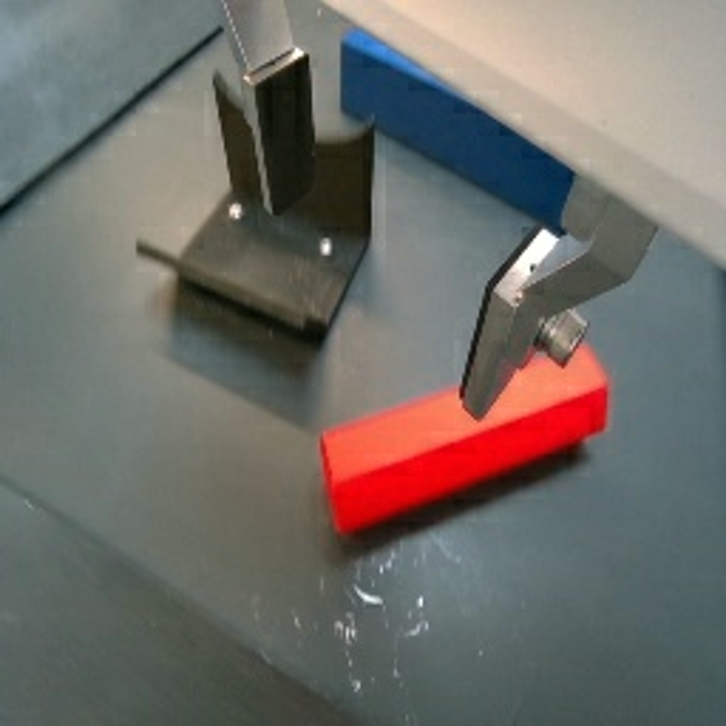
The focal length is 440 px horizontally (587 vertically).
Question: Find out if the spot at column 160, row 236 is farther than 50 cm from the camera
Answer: no

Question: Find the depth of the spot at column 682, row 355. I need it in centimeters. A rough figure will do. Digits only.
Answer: 29

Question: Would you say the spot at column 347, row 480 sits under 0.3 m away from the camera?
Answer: yes

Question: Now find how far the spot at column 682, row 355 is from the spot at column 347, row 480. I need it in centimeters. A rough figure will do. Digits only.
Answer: 24

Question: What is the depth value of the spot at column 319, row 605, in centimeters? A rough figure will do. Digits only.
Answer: 21

